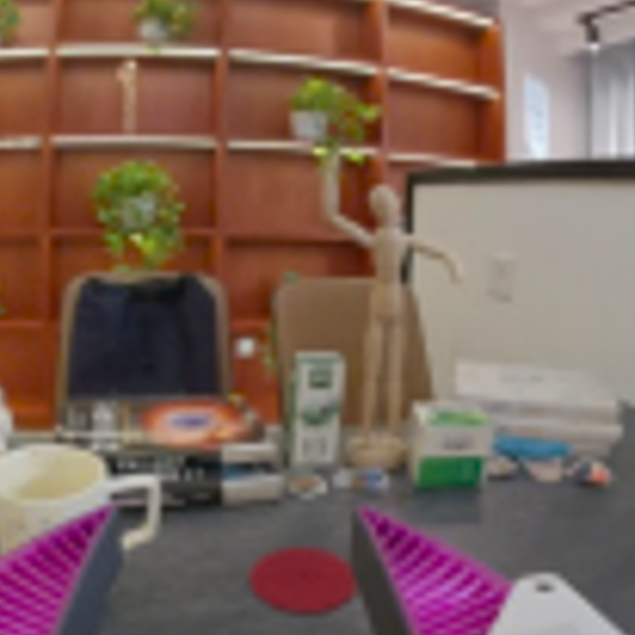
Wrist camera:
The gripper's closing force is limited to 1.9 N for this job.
1. From the camera, how far is the surface at [533, 212], in m? Leave out the unit.
1.11
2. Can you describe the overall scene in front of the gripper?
A dark tabletop holds a pale mug, a flat red disc, some books, small boxes and a jointed human figure with one arm raised. Behind it are chairs, one with dark cloth over its back, and a reddish-brown shelf unit with green potted plants. A pale panel with a dark top edge stands on the right.
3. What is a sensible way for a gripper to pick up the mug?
Grip the handle or rim gently, keeping it upright.
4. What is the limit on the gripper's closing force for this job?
The closing force is limited to 1.9 N.
5. Roughly how far is the small red round coaster at [299, 576] from the point at [144, 342] in the actual scene, in m? Leave out the unit.
0.81
6. What's the distance to the surface at [360, 27] from the camera position, in m? Leave out the unit.
2.65
7. Pick the nearer of the point at [144, 342] and the small red round coaster at [299, 576].
small red round coaster
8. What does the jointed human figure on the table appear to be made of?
It appears to be made of light-coloured wood.
